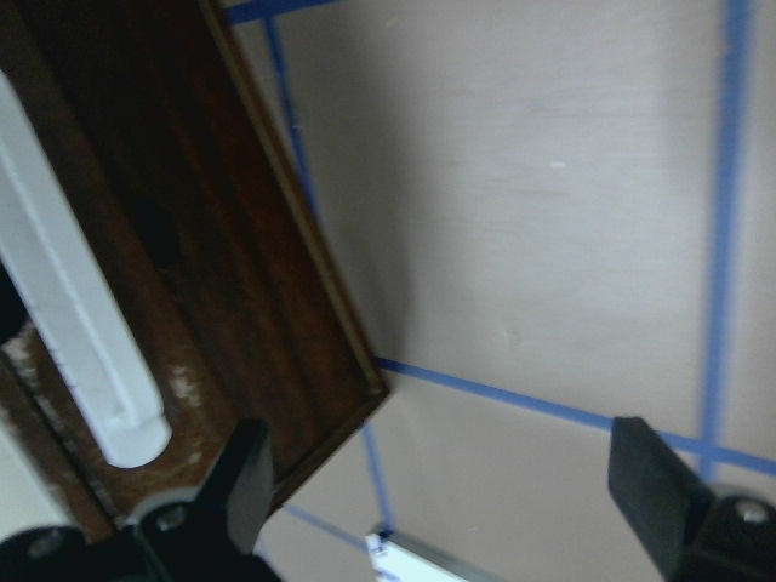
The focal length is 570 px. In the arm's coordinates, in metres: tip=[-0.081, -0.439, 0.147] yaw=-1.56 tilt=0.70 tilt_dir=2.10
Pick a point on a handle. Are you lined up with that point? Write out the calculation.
Handle: at (72, 329)
Where the gripper would land, going straight down: (625, 232)
Offset right in the picture ≈ -0.168 m
Offset up in the picture ≈ -0.019 m
Picture right, in the arm's axes = (cos(yaw), sin(yaw)) = (cos(-1.56), sin(-1.56)) = (0.011, -1.000)
Picture up, in the arm's axes = (-sin(yaw), cos(yaw)) = (1.000, 0.011)
Move = offset right * picture right + offset up * picture up = -0.168 * (0.011, -1.000) + (-0.019) * (1.000, 0.011) = (-0.021, 0.168) m
Target = tip + move = (-0.081, -0.439) + (-0.021, 0.168) = (-0.102, -0.271) m
Distance to move = sqrt((-0.021)^2 + 0.168^2) = 0.169 m
Lined up (within 0.02 m)? 0.169 >= 0.02, so no
